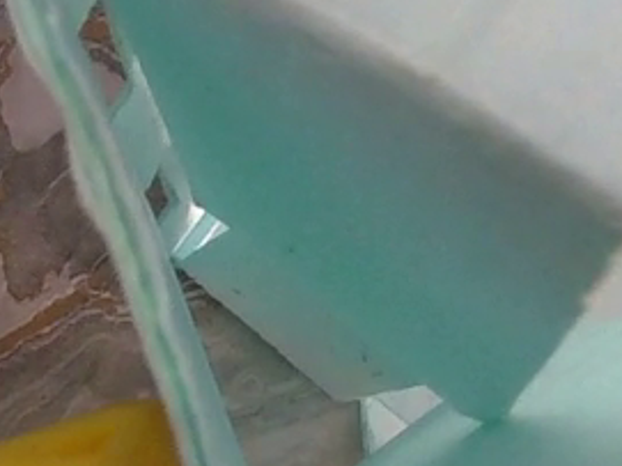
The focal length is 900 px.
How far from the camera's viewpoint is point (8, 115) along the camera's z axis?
146 millimetres

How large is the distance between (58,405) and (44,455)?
0.214 feet

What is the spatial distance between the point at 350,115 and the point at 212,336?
9.5 centimetres

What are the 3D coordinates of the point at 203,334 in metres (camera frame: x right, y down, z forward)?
(-0.017, 0.016, 0.150)

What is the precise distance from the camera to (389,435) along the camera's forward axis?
0.16m

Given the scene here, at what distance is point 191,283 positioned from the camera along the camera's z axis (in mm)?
150

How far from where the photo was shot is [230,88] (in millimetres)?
69

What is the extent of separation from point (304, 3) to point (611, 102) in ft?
0.06

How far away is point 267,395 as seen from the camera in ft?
0.50

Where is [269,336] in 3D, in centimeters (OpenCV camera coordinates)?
(-0.7, 1.6, 14.9)

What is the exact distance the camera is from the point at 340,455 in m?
0.15

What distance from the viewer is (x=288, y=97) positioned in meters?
0.06

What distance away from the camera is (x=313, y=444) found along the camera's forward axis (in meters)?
0.15

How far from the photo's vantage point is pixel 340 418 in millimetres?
155

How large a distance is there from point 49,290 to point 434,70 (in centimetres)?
10.5

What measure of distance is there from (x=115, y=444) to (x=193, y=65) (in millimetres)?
35

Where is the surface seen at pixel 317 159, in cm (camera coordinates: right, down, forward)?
(0.1, -0.6, 7.0)
